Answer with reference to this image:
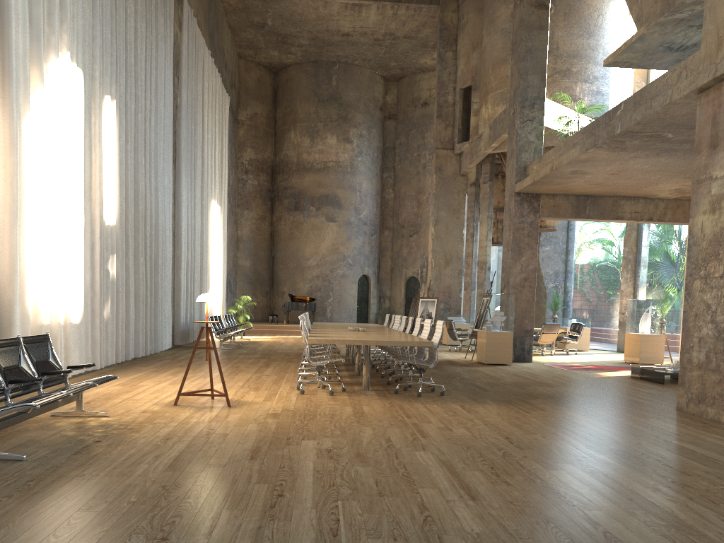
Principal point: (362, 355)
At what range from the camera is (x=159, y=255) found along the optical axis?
1311 centimetres

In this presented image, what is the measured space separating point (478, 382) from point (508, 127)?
741 centimetres

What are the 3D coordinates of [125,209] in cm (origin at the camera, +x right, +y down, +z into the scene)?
(-421, -260, 1106)

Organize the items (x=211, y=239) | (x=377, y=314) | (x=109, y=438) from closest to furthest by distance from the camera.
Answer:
(x=109, y=438) < (x=211, y=239) < (x=377, y=314)

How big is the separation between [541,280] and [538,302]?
36.2 inches

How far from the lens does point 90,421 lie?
600cm

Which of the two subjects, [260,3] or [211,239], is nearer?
[211,239]

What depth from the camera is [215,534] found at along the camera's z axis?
318cm

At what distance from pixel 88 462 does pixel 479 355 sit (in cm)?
1048

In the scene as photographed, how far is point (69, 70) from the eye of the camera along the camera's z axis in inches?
327

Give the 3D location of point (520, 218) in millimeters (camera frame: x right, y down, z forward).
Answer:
(3605, -3104, 14111)

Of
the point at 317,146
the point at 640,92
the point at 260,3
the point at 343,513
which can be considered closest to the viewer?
the point at 343,513

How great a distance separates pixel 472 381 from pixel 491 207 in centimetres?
1145

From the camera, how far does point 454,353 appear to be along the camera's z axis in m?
16.8

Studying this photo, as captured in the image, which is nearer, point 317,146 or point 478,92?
point 478,92

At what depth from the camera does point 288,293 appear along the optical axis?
25.5 metres

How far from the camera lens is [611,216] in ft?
46.7

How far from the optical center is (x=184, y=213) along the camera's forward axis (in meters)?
15.8

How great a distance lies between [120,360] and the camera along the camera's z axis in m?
10.8

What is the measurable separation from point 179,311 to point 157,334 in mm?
2529

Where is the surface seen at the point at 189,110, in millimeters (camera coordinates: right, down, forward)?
(-4440, -6289, 15959)

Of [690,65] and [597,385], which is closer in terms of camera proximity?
[690,65]

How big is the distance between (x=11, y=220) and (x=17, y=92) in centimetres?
145
